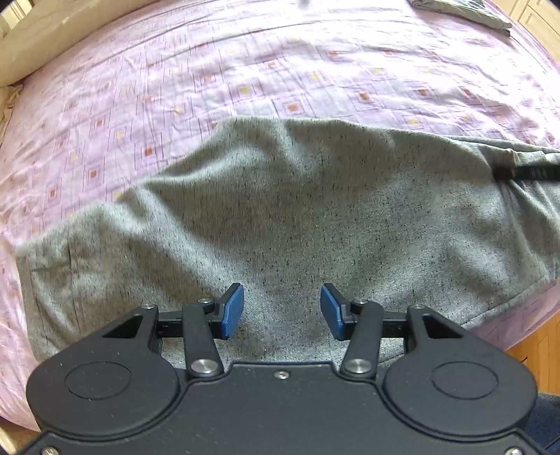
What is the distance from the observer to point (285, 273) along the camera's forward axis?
0.666ft

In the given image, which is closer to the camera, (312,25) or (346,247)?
(346,247)

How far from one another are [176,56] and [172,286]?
1.082ft

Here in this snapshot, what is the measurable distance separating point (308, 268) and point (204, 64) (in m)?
0.290

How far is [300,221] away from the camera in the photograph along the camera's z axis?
0.207 m

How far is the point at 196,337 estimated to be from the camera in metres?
0.074

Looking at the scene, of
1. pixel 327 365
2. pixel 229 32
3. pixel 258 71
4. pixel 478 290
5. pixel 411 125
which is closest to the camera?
pixel 327 365

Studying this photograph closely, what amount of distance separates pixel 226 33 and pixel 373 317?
0.412m

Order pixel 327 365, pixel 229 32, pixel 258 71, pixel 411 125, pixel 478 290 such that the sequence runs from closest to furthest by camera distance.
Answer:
pixel 327 365, pixel 478 290, pixel 411 125, pixel 258 71, pixel 229 32

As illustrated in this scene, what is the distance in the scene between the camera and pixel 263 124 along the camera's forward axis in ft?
0.708

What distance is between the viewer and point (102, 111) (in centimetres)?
28.3

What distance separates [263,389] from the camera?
54mm

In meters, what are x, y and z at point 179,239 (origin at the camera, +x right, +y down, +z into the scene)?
(-0.081, 0.008, 0.192)

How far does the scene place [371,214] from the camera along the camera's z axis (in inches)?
8.28

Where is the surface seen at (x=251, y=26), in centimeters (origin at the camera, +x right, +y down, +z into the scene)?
(-4.8, -30.9, 30.9)

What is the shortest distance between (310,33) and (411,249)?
318mm

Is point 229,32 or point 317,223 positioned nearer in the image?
point 317,223

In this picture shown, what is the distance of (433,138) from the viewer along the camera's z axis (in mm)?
220

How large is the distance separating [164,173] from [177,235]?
0.223 feet

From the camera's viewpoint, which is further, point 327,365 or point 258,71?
point 258,71

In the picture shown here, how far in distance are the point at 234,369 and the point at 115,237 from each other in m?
0.177

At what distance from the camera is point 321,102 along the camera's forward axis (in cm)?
25.5

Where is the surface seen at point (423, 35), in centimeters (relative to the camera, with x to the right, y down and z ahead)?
(23.3, -32.0, 29.4)
